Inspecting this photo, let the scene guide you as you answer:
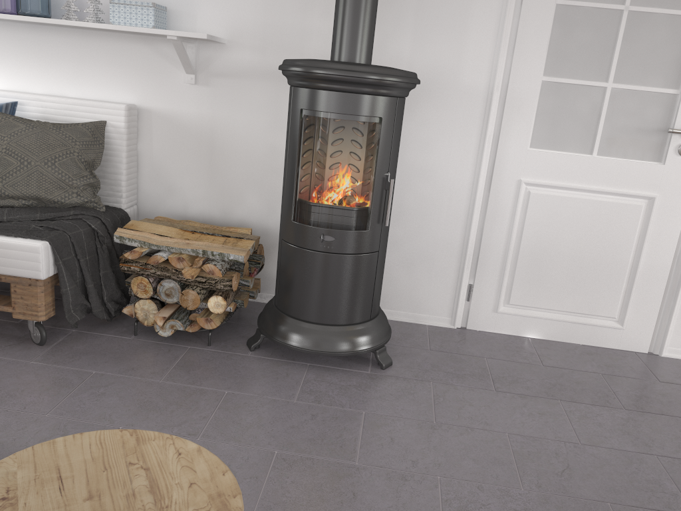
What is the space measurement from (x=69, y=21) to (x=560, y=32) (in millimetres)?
2101

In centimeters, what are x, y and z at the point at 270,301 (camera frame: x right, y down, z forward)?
(-31, 20, 261)

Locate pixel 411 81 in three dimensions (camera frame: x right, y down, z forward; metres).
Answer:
(0.26, -0.64, 2.18)

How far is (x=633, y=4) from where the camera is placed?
2495mm

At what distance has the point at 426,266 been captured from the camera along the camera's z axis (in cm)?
288

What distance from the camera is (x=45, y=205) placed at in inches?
98.7

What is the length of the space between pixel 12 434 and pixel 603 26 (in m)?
2.72

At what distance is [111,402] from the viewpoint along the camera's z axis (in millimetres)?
2000

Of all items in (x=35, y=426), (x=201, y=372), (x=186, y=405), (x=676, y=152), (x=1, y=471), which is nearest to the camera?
(x=1, y=471)

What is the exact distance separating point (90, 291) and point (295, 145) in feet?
3.43

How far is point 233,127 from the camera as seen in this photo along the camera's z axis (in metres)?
2.80

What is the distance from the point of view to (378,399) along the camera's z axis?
2.20 meters

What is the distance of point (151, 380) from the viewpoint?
7.10 feet

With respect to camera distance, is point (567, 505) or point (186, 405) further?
point (186, 405)

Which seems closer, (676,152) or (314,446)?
(314,446)

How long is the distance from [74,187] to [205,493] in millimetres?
1945

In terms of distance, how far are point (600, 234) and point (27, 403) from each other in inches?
96.6

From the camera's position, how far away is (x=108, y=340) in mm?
2437

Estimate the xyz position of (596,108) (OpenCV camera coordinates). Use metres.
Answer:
(1.14, -0.65, 2.62)

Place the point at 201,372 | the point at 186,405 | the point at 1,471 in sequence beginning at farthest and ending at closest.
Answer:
the point at 201,372 → the point at 186,405 → the point at 1,471

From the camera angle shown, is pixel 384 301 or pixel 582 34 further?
pixel 384 301

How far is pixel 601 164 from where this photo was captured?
266 cm

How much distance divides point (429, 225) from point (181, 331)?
124 cm
